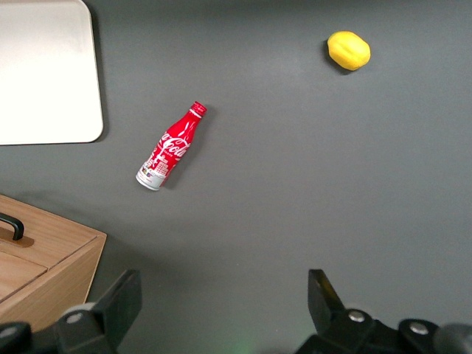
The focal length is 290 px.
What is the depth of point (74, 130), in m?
0.569
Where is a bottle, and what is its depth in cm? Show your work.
Location: (170, 147)
Edge pixels: (144, 186), (202, 105)
Size in the image = √((202 − 144)² + (186 − 105)²) = 100 px
Real size ≈ 18.9 cm
Depth = focal length × real size / size in the image = 290 × 18.9 / 100 = 54.8 cm
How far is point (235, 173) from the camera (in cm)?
58.7
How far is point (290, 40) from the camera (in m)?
0.547
